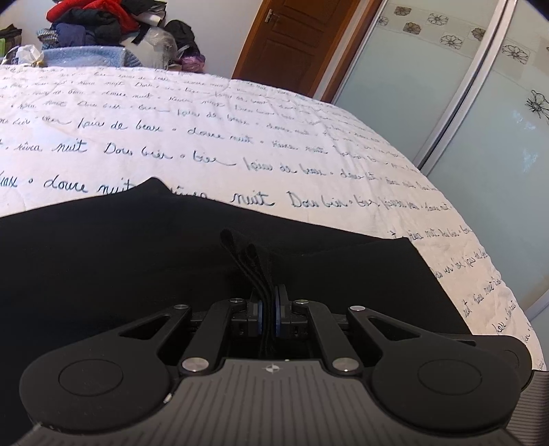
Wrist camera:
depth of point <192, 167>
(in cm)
around 24.7 centimetres

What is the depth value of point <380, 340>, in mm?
around 69 millimetres

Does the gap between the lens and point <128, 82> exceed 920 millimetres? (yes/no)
no

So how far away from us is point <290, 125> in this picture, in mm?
around 442 millimetres

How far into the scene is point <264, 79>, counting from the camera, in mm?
around 2115 millimetres

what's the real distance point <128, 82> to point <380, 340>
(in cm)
around 53.8 centimetres

